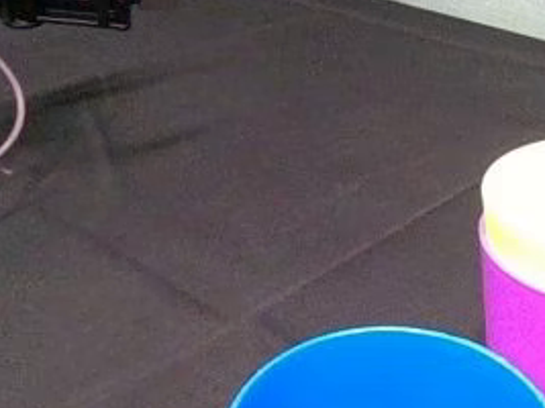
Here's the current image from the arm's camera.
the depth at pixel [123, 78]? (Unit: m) 0.542 m
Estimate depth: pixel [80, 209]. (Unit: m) 0.395 m
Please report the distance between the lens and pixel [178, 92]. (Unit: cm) 51.5 cm
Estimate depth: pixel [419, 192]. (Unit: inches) 15.2 in
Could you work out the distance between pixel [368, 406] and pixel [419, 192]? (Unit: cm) 21.8 cm
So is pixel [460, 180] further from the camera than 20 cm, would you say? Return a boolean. true
